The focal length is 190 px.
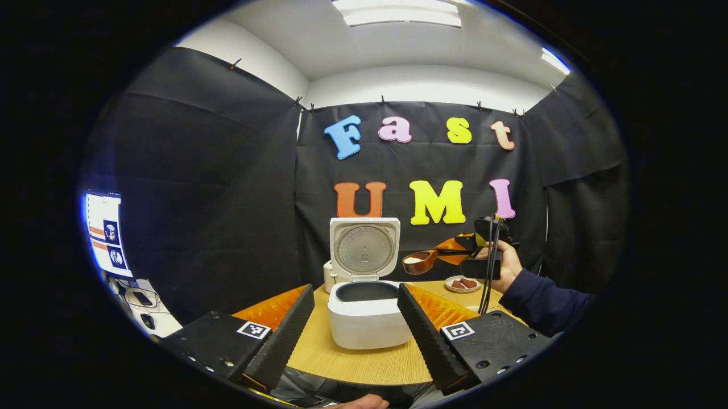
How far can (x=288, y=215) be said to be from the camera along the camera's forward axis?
3.379 ft

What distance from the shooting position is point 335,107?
1166 millimetres

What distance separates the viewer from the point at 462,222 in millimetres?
990

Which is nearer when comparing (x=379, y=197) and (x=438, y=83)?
(x=379, y=197)

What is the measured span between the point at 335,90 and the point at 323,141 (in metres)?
1.184

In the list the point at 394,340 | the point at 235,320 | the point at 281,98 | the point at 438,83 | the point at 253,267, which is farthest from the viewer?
the point at 438,83

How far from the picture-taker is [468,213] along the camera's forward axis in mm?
987

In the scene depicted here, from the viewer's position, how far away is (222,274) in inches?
23.23

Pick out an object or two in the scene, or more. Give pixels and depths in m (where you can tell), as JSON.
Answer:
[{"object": "small white container", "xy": [329, 276], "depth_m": 0.723}, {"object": "white rice cooker", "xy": [367, 318], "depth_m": 0.315}, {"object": "monitor", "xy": [105, 233]}, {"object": "wooden table", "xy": [364, 363]}, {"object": "wooden spoon", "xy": [421, 262]}]

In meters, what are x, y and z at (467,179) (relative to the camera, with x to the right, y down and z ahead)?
(0.671, -0.196, 1.018)

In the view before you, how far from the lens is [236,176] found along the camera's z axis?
2.338 ft

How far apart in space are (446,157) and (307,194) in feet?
3.079

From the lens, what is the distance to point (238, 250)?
699 millimetres

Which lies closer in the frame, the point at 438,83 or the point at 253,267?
the point at 253,267

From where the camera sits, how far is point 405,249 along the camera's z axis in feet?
3.370

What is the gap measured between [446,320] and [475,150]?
129.4cm

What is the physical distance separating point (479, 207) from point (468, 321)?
1.131 meters

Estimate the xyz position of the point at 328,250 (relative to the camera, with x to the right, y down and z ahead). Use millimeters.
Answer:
(-217, 307, 1074)
